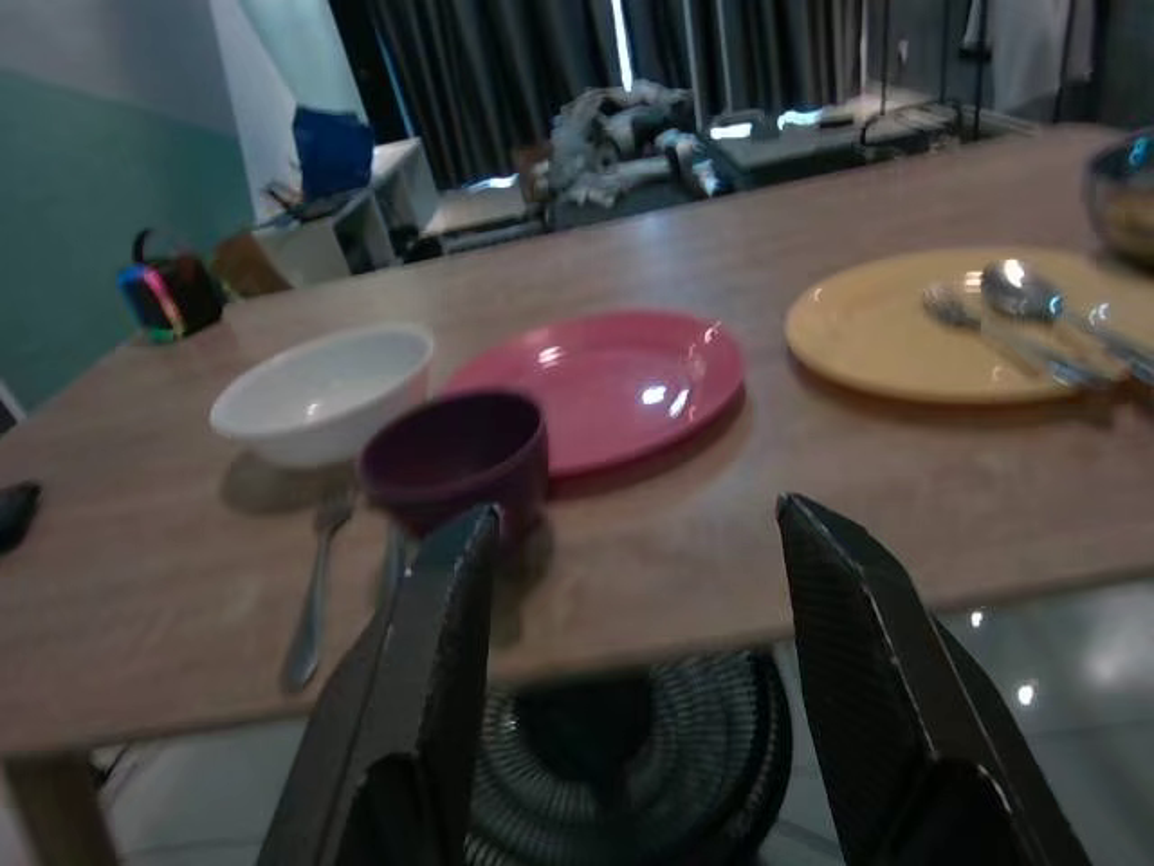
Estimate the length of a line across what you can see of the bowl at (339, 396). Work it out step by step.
Actual size ≈ 13.2 cm
Edge pixels: (222, 436), (427, 367)
Size in pixels = √((427 − 222)² + (436 − 367)²) = 216 px
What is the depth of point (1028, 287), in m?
0.450
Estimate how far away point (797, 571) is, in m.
0.101
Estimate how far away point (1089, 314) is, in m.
0.417
